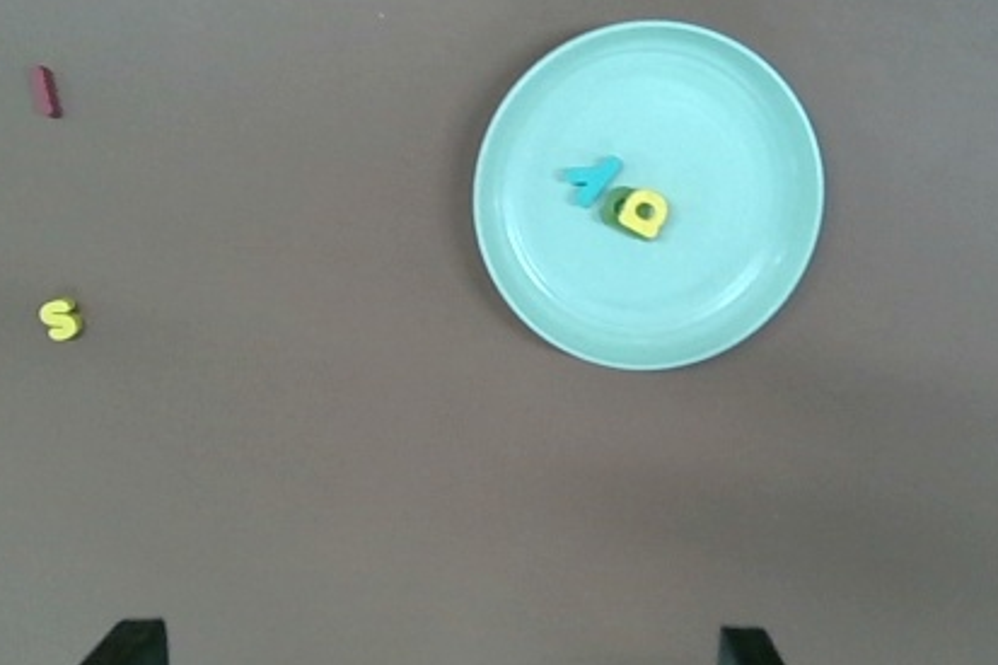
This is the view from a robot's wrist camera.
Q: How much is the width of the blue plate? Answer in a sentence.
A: It's about 198 millimetres across.
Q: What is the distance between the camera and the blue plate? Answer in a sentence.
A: The camera is 537 millimetres from the blue plate.
